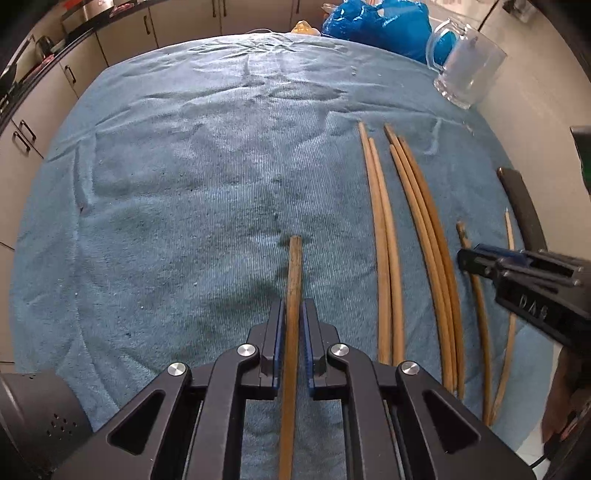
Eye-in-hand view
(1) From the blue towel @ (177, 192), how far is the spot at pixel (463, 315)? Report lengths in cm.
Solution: 23.9
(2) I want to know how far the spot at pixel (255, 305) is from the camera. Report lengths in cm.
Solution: 12.6
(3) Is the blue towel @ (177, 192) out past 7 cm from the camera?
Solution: Yep
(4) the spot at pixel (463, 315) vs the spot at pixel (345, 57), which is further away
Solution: spot at pixel (345, 57)
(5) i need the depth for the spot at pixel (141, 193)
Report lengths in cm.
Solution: 13.9
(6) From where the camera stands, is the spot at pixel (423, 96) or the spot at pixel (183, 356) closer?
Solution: spot at pixel (183, 356)
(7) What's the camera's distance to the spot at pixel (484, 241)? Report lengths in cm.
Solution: 16.5
